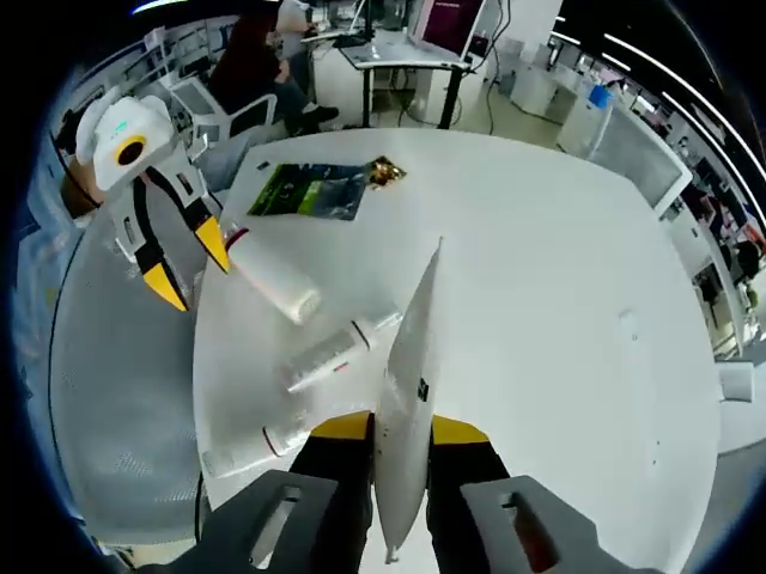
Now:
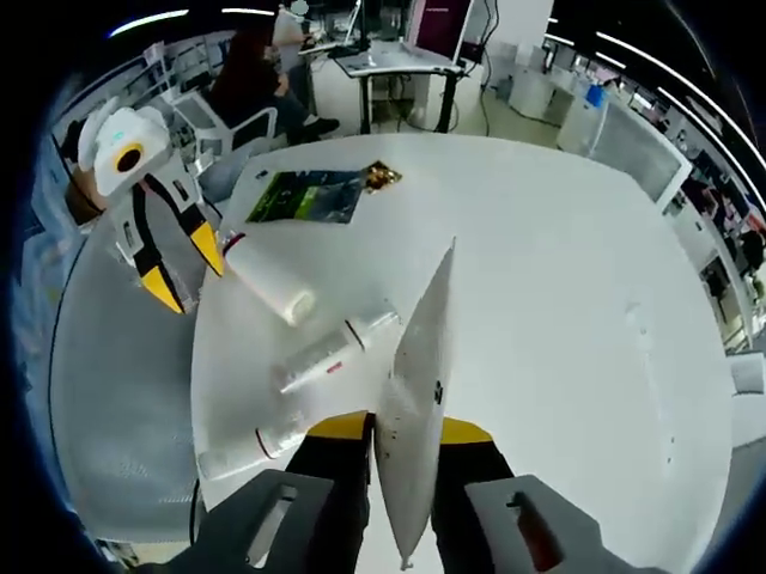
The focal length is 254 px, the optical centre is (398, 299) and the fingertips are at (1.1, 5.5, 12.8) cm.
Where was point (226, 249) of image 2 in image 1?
[229, 244]
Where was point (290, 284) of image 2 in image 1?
[293, 280]
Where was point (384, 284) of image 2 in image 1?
[389, 283]
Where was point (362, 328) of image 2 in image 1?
[368, 328]
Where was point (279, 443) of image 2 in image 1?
[286, 441]
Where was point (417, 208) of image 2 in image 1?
[420, 206]
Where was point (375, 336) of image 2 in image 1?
[380, 337]
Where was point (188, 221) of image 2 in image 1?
[192, 216]
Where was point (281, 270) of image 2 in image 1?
[285, 267]
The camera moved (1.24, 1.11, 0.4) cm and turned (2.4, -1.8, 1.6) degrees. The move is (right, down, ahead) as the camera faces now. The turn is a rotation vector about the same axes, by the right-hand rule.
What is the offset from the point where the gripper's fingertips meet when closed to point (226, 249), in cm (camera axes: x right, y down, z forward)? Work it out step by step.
Match in image 1: (229, 244)
Lens distortion: too large to triangulate
Depth: about 22.9 cm
Right of the camera: about -19.0 cm
Down from the camera: about -5.5 cm
From the fingertips = (right, down, depth) - fingertips = (-19.0, -5.5, 22.9) - (1.1, 5.5, 12.8) = (-20.1, -11.0, 10.1) cm
Would closing now pinch that exact spot? no
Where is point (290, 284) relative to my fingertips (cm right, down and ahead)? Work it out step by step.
Match in image 1: (293, 280)
Lens distortion: too large to triangulate
Depth: about 21.1 cm
Right of the camera: about -9.7 cm
Down from the camera: about -1.4 cm
From the fingertips = (right, down, depth) - fingertips = (-9.7, -1.4, 21.1) - (1.1, 5.5, 12.8) = (-10.8, -6.9, 8.3) cm
Would closing now pinch that exact spot? no
